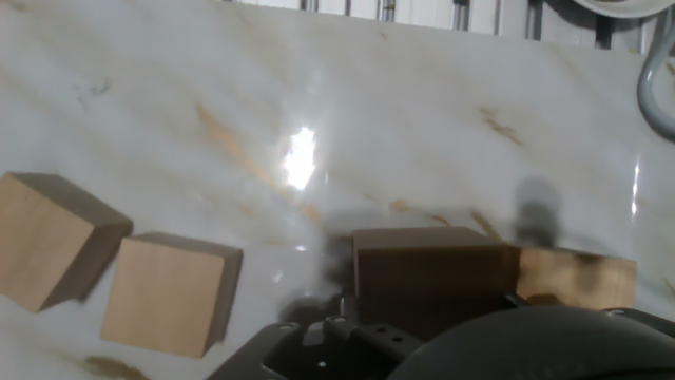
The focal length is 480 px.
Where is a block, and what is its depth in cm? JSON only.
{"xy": [64, 230], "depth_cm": 22.2}
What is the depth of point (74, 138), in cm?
27.1
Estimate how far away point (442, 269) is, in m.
0.18
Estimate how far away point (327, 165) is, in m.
0.28
